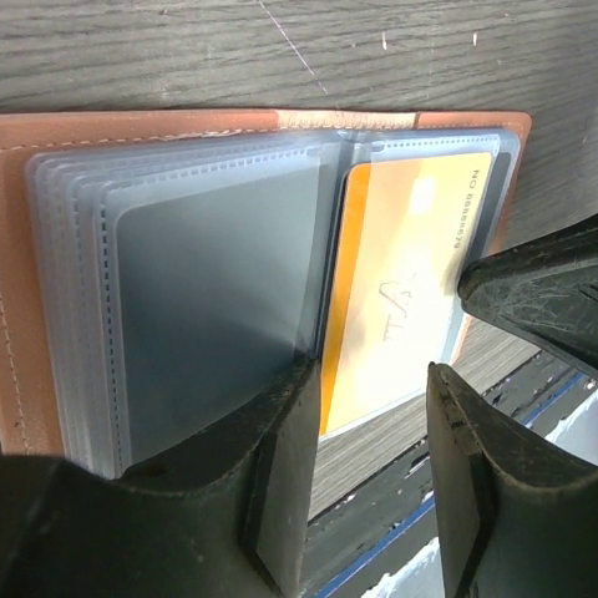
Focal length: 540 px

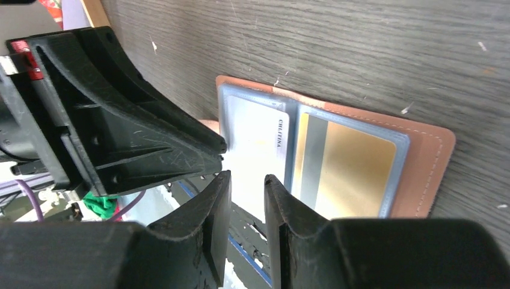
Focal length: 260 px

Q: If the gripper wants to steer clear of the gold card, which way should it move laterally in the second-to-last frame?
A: Left
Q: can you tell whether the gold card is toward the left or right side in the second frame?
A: Right
